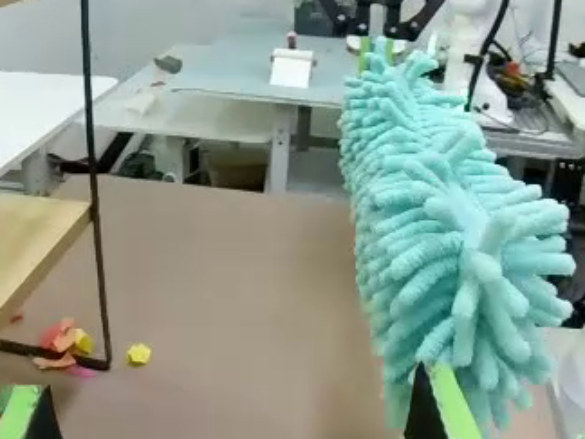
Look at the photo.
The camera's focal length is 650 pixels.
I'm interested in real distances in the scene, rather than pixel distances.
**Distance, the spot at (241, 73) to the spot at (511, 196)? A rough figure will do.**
163 centimetres

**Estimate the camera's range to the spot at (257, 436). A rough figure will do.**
49 centimetres

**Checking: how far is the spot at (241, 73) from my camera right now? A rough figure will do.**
180 centimetres

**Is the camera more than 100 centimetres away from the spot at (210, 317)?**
no

